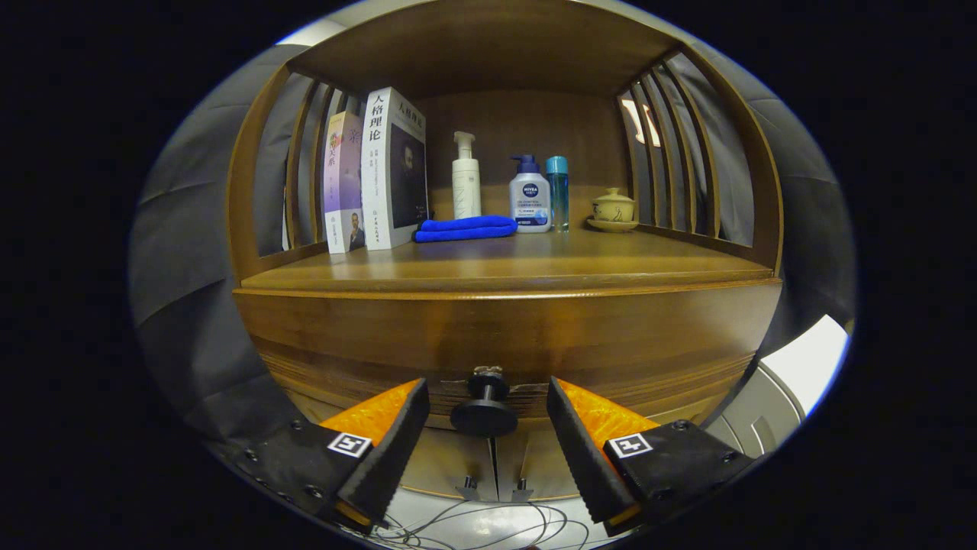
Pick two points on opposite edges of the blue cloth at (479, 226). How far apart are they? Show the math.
Physical size: about 13.1 cm
Opposite edges: (416, 231), (516, 224)
Apparent size = sqrt((516 - 416)^2 + (231 - 224)^2) = 100 px
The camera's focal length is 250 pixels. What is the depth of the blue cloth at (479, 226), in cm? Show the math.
Depth = focal length * physical size / apparent size = 250 * 13.1 / 100 = 32.8 cm
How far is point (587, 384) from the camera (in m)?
0.147
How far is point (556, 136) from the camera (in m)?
0.404
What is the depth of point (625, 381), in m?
0.145
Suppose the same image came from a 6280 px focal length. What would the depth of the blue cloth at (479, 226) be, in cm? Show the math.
Depth = focal length * physical size / apparent size = 6280 * 13.1 / 100 = 822.7 cm
